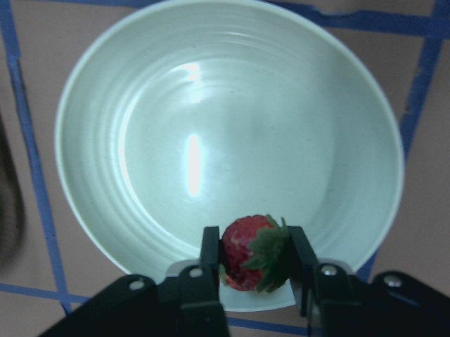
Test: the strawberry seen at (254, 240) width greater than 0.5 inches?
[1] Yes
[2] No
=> [1] Yes
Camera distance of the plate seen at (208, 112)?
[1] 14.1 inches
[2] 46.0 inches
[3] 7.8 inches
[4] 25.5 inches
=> [3] 7.8 inches
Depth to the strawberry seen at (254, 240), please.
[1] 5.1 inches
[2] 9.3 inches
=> [1] 5.1 inches
